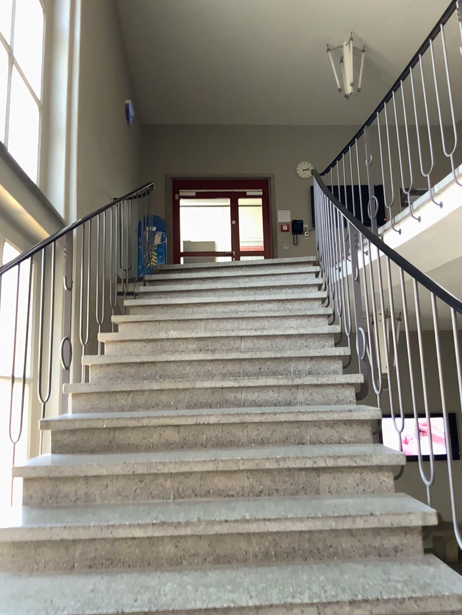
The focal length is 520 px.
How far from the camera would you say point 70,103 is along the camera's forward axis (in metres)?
4.18

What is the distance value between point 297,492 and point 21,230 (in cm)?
222

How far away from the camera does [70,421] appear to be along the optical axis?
261 centimetres

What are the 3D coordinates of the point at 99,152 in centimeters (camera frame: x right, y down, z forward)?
(-121, -143, 478)

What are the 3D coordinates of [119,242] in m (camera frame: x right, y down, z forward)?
(-1.00, -0.58, 4.65)

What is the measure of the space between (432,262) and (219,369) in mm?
1790

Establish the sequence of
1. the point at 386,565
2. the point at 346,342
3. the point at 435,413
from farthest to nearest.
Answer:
the point at 346,342 → the point at 435,413 → the point at 386,565

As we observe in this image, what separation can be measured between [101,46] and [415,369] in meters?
4.32

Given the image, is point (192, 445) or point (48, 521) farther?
point (192, 445)

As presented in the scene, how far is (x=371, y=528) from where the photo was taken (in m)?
1.83

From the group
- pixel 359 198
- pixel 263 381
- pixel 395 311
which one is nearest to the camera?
pixel 395 311

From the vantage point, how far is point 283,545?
6.00 feet

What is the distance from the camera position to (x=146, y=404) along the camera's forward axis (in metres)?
2.79

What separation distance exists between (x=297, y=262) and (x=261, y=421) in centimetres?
271

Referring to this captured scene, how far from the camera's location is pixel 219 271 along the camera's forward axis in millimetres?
4819

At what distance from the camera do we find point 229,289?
4369mm

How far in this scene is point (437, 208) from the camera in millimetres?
3300

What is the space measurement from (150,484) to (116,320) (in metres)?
1.88

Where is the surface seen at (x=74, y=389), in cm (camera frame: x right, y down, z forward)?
(-85, 45, 284)

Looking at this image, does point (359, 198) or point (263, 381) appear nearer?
point (263, 381)

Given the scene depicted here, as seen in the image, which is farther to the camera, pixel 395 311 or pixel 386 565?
pixel 395 311

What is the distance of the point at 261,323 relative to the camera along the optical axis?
370cm

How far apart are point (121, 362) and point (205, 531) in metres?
1.54
